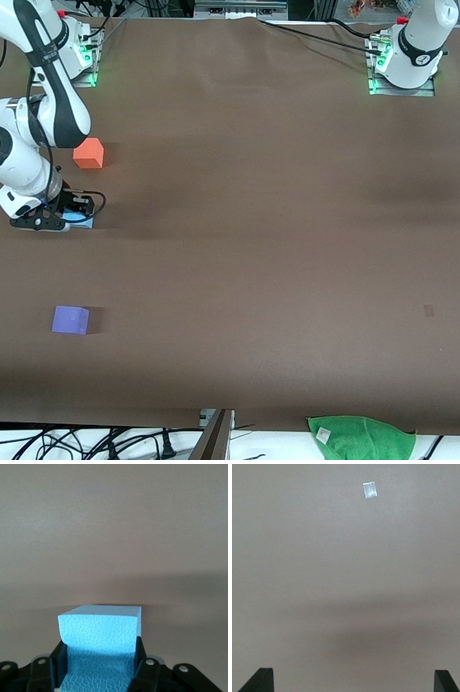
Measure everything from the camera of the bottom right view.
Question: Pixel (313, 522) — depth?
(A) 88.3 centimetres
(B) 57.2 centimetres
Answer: B

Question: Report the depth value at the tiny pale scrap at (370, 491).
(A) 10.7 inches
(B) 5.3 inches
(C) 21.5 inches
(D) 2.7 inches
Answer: C

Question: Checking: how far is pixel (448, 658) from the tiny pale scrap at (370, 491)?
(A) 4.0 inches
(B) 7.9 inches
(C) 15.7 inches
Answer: C

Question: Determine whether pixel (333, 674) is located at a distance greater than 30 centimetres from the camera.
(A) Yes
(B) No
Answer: A

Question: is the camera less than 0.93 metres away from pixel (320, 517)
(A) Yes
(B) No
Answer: A

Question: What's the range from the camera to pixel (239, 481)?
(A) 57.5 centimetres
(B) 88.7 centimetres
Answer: A

